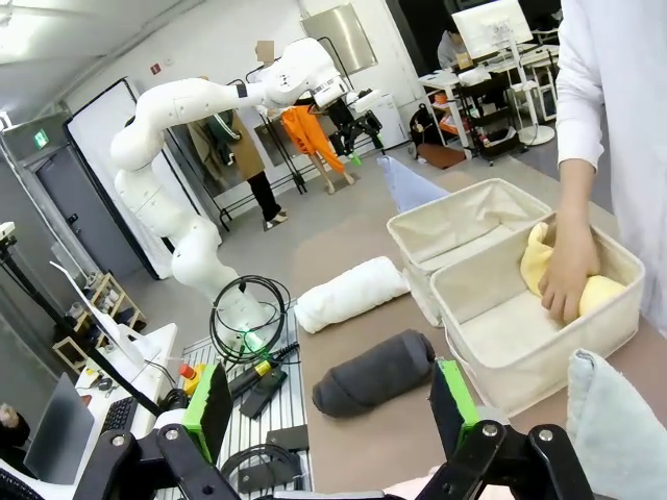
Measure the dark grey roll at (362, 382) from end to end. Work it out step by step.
Real size ≈ 21.2 cm
Endpoints: (316, 406), (432, 348)
Apparent size = √((432 - 316)² + (406 - 348)²) = 130 px
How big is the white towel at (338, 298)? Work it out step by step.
Real size ≈ 23.2 cm
Endpoints: (297, 318), (398, 271)
Apparent size = √((398 - 297)² + (318 - 271)²) = 111 px
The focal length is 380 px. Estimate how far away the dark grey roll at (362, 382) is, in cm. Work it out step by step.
Distance from the camera = focal length × real size / apparent size = 380 × 21.2 / 130 = 62.0 cm
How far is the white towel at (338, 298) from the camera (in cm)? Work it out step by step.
Distance from the camera = focal length × real size / apparent size = 380 × 23.2 / 111 = 79.4 cm
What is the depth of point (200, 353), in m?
1.199
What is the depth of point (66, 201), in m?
3.738
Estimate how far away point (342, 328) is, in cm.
79.0
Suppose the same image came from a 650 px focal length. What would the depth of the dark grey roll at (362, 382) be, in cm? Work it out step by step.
Distance from the camera = focal length × real size / apparent size = 650 × 21.2 / 130 = 106.0 cm
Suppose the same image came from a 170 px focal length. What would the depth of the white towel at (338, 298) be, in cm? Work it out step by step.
Distance from the camera = focal length × real size / apparent size = 170 × 23.2 / 111 = 35.5 cm
